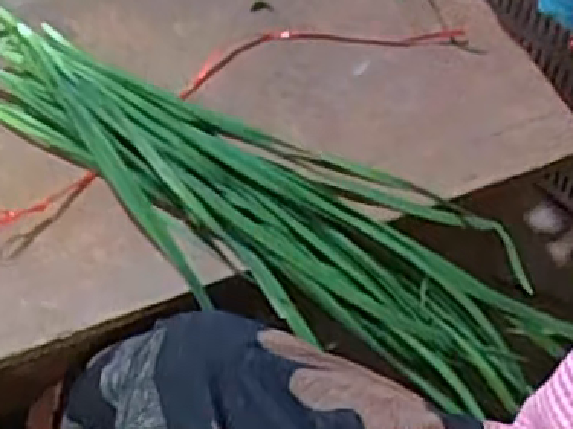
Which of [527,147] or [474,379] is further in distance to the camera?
[527,147]

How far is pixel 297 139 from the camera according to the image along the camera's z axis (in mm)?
650

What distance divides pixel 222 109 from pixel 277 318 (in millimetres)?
172

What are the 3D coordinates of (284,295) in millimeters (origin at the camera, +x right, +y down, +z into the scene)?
(-1, 53, 589)

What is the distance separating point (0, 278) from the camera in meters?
0.590

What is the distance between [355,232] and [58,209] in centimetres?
19.9

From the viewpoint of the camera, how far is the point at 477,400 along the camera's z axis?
1.886 ft

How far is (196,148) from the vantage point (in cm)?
61.5

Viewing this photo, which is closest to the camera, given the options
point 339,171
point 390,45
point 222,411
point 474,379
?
point 222,411

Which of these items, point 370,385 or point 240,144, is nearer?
point 370,385

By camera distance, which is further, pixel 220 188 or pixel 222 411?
pixel 220 188

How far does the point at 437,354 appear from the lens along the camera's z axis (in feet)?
1.892

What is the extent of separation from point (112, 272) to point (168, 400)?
17.7 centimetres

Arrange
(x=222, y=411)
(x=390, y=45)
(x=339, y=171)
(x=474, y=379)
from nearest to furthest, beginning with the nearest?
(x=222, y=411) → (x=474, y=379) → (x=339, y=171) → (x=390, y=45)

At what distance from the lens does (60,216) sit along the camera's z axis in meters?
0.606

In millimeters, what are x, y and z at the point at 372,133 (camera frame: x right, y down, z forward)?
(62, -58, 648)

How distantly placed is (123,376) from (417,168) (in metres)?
0.263

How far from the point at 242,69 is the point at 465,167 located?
182 millimetres

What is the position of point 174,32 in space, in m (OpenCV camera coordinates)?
(-0.085, -0.139, 0.700)

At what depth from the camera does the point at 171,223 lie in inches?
23.68

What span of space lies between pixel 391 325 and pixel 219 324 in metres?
0.161

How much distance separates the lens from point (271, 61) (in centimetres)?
68.7

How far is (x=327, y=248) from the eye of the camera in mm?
596
